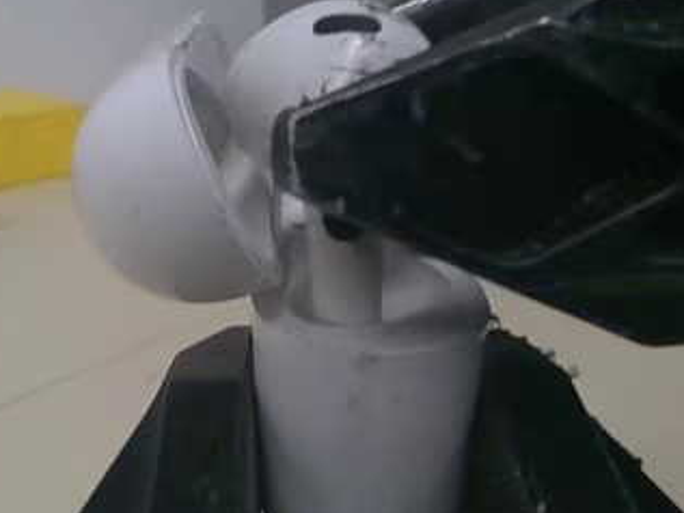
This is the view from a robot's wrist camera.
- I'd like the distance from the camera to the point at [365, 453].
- 7.1 centimetres
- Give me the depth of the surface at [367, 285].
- 6.9 centimetres
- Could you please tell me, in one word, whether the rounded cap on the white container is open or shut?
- Open
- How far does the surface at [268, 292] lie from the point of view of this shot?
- 7.1 centimetres
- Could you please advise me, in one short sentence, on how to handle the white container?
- Please hold it gently around its cylindrical body and keep it upright, without pulling on the hinged cap.
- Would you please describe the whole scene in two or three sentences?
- A white, bottle-like container with its rounded flip cap tilted open to the left stands in the middle of the view, with dark parts on both sides of its lower body. A large, glossy black part reaches in from the upper right and overlaps the top of the container. Behind them is a pale cream surface, with a yellow object at the left edge and a greyish background above.
